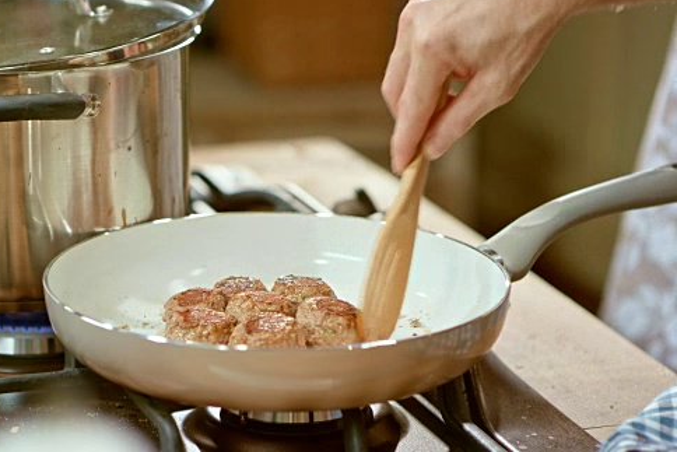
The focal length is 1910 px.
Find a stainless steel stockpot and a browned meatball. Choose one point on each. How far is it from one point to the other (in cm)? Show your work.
Stainless steel stockpot: at (9, 128), depth ≈ 126.4 cm
Browned meatball: at (269, 332), depth ≈ 115.5 cm
Gap in the image plane ≈ 21.3 cm
Depth gap = 126.4 - 115.5 = 10.9 cm
Straight-line distance = √(gap in the image plane² + depth gap²) = √(21.3² + 10.9²) = 23.9 cm
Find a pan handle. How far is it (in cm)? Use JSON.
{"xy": [18, 108], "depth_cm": 122.1}
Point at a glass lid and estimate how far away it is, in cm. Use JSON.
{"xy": [37, 21], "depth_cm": 139.2}
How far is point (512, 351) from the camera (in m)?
1.366
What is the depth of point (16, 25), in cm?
138.1
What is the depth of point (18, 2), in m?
1.441
